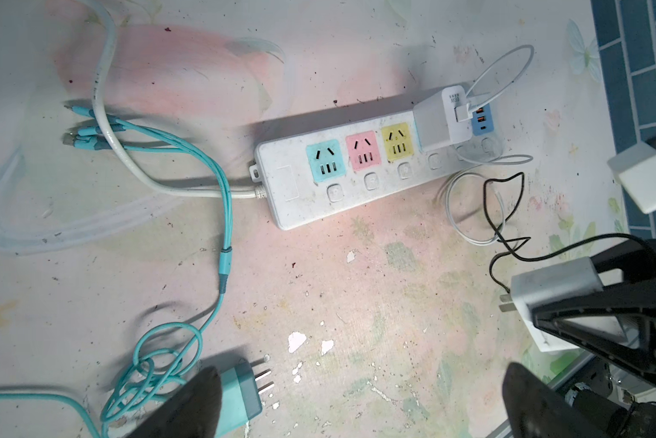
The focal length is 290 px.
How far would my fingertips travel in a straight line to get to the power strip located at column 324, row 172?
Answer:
That's about 7.9in.
